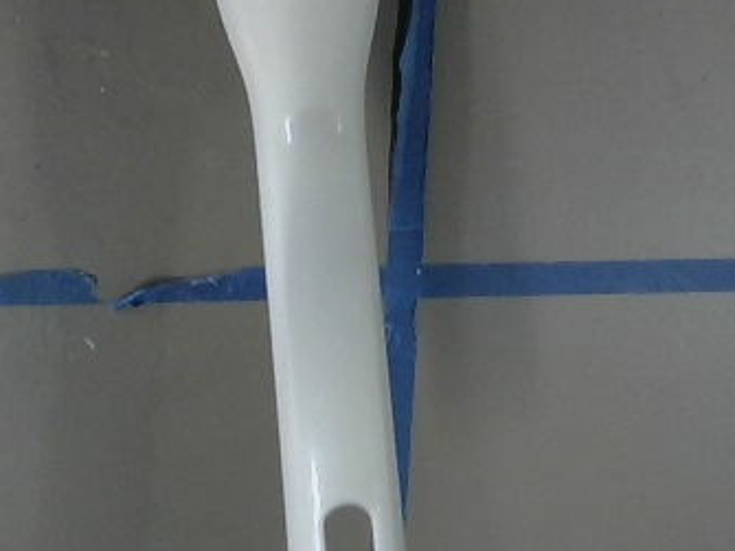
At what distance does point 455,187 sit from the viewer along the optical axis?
0.902 feet

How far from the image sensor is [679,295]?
0.978 ft

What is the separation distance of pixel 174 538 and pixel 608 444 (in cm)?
13.1

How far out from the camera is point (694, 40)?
10.76 inches

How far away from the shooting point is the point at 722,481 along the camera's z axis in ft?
1.06

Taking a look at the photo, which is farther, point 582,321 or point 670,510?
point 670,510

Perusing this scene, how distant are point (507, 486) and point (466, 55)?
129 mm

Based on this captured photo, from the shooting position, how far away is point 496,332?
0.29 meters

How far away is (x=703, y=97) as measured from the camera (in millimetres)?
279

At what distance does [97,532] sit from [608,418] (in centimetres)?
15.3

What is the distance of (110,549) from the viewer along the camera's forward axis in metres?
0.29

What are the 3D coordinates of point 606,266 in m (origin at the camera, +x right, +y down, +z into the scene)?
(0.067, -0.003, 0.291)

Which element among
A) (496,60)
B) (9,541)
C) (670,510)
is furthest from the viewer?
(670,510)

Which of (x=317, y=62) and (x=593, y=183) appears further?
(x=593, y=183)

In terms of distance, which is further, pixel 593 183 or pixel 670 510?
pixel 670 510

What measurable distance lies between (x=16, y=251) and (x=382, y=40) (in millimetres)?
110

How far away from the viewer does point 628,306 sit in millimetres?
296

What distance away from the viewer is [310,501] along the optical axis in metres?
0.21

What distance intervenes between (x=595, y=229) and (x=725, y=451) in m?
0.09

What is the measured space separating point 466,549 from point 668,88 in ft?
0.48

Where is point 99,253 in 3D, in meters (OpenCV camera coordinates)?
(-0.071, -0.006, 0.264)

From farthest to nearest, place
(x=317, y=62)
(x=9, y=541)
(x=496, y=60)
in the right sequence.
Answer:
(x=9, y=541), (x=496, y=60), (x=317, y=62)

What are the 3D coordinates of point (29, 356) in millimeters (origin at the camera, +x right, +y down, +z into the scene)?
(-91, 22, 270)
